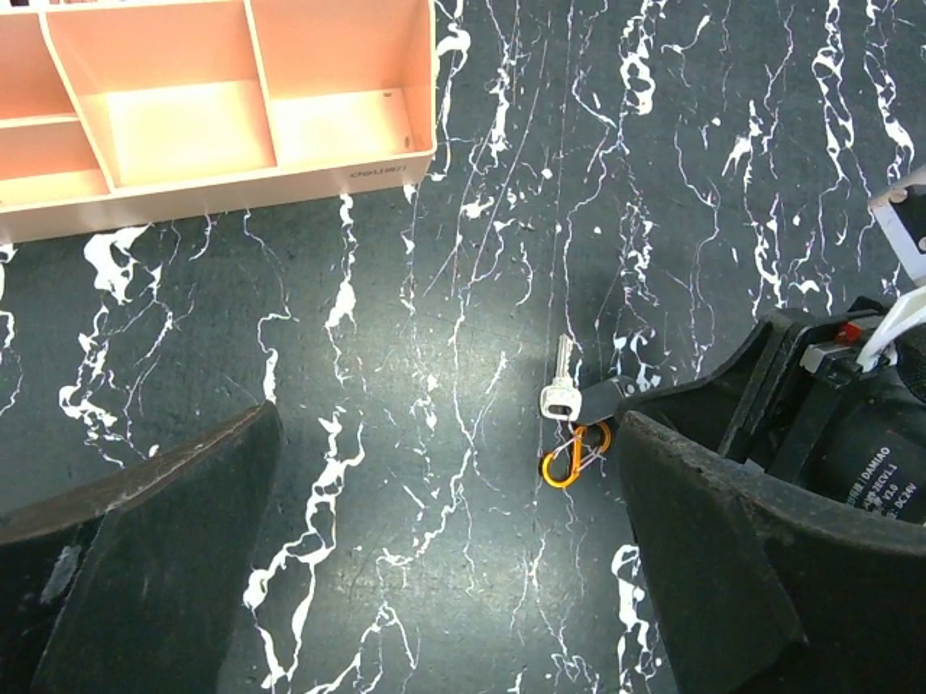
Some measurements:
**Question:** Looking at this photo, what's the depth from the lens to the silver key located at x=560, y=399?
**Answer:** 346 millimetres

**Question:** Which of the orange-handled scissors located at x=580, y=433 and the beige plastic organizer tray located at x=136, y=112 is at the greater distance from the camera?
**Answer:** the orange-handled scissors

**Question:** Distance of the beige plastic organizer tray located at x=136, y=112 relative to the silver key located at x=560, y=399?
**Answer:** 282 millimetres

